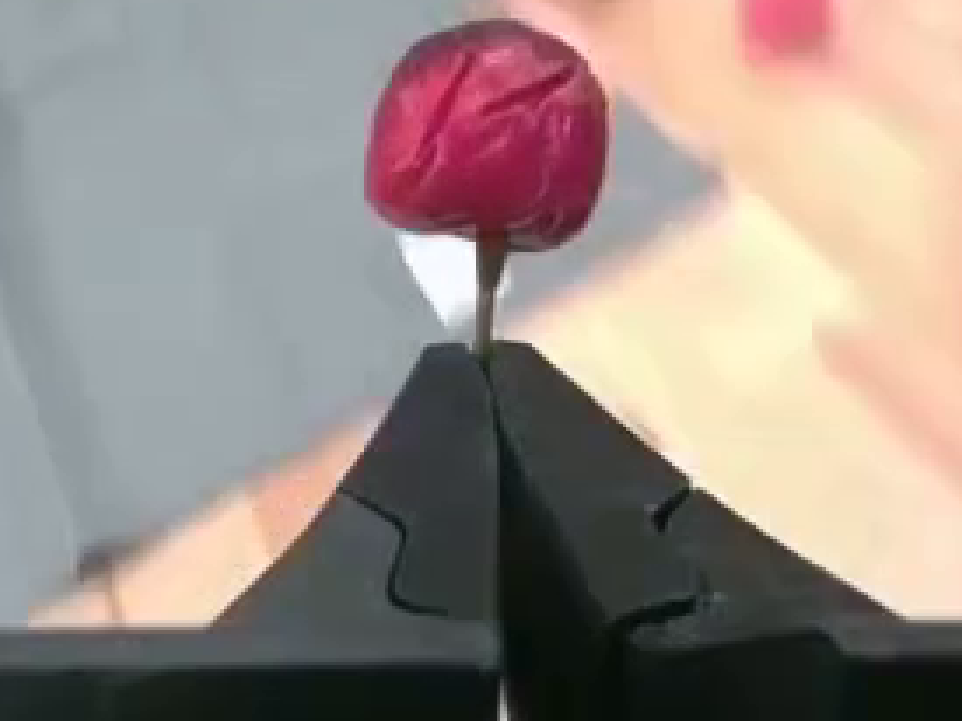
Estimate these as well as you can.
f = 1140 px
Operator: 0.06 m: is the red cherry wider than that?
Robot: No.
